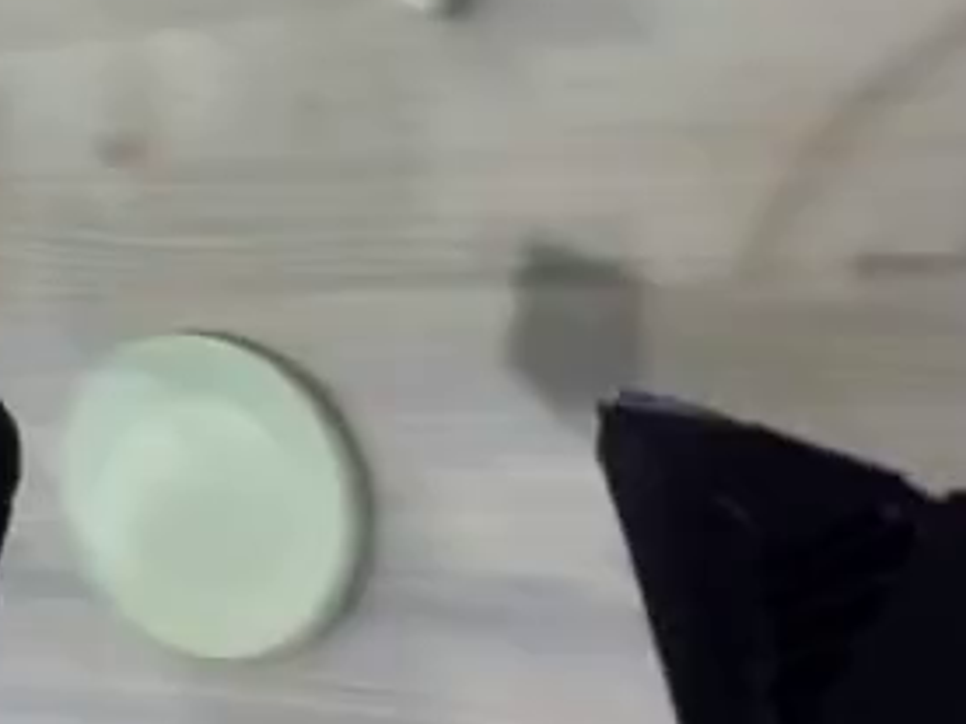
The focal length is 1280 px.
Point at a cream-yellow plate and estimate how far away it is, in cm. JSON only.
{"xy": [208, 491], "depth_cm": 45.2}
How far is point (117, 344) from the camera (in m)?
0.464
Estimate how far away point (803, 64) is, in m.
0.360
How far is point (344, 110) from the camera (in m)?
0.417
